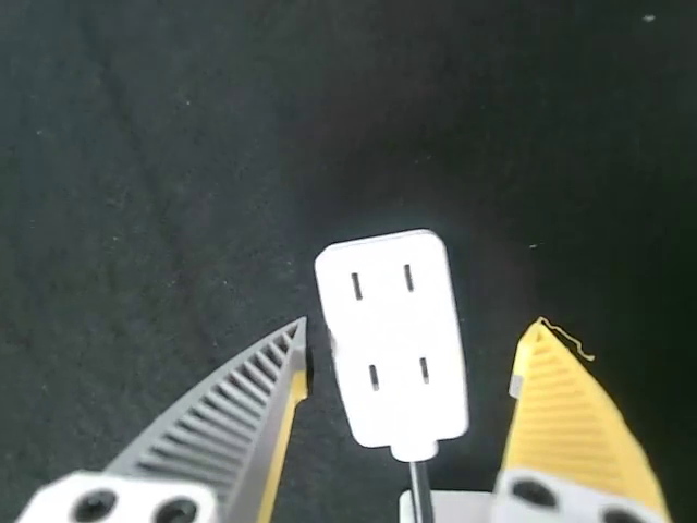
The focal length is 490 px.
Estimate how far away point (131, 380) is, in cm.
15.3
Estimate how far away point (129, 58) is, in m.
0.129
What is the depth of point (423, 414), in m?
0.113
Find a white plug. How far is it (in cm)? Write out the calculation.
Pixel: (386, 288)
Opposite edges: (376, 236), (416, 459)
Size in pixels = sqrt((416 - 376)^2 + (459 - 236)^2) = 227 px
Real size: about 5.3 cm
Depth = focal length * real size / size in pixels = 490 * 5.3 / 227 = 11.4 cm
